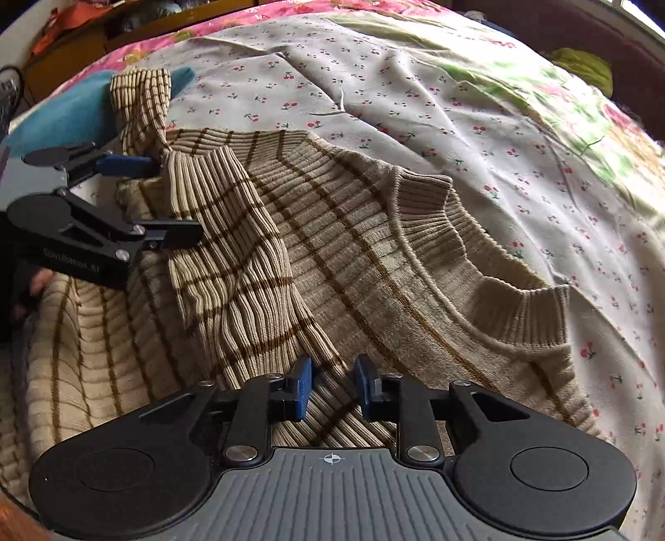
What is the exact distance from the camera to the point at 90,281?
11.5 cm

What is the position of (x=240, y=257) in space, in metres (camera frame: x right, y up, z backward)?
(-0.054, 0.018, -0.174)

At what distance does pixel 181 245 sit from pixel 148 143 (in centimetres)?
13.6

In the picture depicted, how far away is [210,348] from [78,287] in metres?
0.144

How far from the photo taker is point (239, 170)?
201 millimetres

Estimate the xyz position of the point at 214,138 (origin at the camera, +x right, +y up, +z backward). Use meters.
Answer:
(-0.108, 0.135, -0.243)

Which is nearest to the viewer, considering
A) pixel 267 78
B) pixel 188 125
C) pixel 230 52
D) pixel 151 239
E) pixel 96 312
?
pixel 151 239

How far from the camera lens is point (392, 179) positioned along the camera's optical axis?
199 millimetres

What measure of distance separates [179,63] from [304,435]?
0.563m

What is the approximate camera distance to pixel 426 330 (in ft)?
0.541

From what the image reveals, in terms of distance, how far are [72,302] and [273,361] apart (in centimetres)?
16.1

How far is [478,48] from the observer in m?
0.473

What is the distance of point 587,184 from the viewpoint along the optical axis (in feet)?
0.797

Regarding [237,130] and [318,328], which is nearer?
[318,328]

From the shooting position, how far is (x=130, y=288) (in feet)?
0.585

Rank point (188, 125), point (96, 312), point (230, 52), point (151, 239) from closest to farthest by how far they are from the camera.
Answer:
point (151, 239), point (96, 312), point (188, 125), point (230, 52)

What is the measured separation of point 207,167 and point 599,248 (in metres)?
0.345

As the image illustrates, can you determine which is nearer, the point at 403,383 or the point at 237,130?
the point at 403,383

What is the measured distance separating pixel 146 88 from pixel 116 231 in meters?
0.250

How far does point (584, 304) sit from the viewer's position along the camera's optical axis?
17.4 centimetres

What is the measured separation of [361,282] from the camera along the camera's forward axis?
17.7 cm

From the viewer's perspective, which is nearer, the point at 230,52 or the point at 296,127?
the point at 296,127

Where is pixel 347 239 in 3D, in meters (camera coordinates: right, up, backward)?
(0.008, 0.030, -0.191)
